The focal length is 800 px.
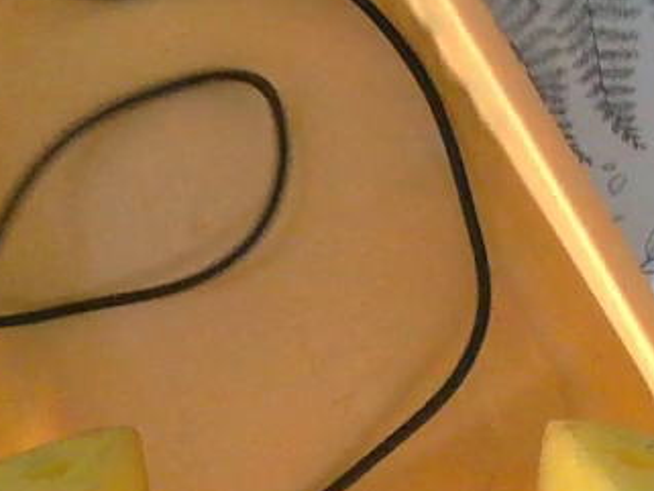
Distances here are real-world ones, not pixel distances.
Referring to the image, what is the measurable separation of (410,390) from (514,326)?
0.029 m

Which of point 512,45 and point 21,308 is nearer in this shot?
point 512,45

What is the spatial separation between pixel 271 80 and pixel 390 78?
30 millimetres

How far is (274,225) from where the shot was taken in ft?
0.661

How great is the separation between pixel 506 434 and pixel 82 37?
149mm

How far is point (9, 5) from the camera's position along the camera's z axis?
216mm

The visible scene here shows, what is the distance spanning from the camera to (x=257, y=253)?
0.664 feet

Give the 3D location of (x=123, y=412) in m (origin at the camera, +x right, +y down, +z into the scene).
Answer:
(-0.052, 0.042, 0.210)

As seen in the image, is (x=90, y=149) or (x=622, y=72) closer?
(x=622, y=72)

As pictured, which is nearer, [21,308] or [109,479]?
[109,479]

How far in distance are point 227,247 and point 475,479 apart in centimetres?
8.2

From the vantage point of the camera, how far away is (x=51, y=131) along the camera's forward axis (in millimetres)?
214

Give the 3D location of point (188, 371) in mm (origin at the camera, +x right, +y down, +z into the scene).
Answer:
(-35, 31, 206)

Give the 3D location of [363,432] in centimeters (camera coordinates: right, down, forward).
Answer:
(0.9, 4.5, 19.8)

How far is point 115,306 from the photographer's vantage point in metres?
0.210

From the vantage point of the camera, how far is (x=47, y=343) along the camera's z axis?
213 millimetres

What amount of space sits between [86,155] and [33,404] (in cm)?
6.6

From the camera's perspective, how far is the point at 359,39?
0.197 metres

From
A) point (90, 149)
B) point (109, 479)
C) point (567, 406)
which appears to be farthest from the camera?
point (90, 149)

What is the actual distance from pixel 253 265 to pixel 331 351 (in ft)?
0.094

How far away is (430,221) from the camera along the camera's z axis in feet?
0.635

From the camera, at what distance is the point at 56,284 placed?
0.699ft

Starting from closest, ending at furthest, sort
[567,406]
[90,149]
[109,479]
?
1. [109,479]
2. [567,406]
3. [90,149]
